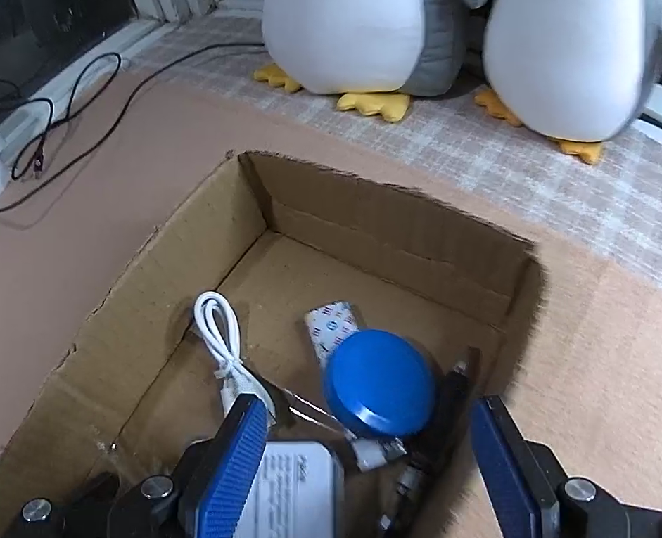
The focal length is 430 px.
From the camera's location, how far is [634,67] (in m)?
0.198

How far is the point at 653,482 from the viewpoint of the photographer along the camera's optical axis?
0.148 metres

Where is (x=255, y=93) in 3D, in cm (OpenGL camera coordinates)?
(-7.1, 15.9, -36.9)

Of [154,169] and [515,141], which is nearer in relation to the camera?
[515,141]

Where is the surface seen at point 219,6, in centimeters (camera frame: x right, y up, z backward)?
(-16.3, 36.9, -51.8)

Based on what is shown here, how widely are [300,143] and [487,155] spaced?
0.137m

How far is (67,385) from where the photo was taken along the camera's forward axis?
17.4cm

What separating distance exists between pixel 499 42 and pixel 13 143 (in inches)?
21.06

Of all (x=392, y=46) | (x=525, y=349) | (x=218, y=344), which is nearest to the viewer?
(x=525, y=349)

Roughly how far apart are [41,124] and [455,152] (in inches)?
19.42

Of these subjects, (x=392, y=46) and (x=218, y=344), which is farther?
(x=392, y=46)

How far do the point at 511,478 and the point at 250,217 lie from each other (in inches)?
8.14

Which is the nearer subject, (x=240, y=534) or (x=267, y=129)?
(x=240, y=534)

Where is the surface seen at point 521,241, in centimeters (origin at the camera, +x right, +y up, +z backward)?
(7.5, 1.1, -16.0)

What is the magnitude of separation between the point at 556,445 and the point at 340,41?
0.959 ft

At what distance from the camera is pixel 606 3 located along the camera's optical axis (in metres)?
0.177

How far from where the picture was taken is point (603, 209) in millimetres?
242

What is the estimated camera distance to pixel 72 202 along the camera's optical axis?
0.336 m

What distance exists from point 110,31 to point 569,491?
68.8 cm

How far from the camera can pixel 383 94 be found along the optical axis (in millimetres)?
325

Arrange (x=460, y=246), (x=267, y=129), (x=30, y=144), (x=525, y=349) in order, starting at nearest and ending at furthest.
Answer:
(x=525, y=349)
(x=460, y=246)
(x=267, y=129)
(x=30, y=144)

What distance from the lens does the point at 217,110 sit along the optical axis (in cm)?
36.3

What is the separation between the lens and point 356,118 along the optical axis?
1.065 ft
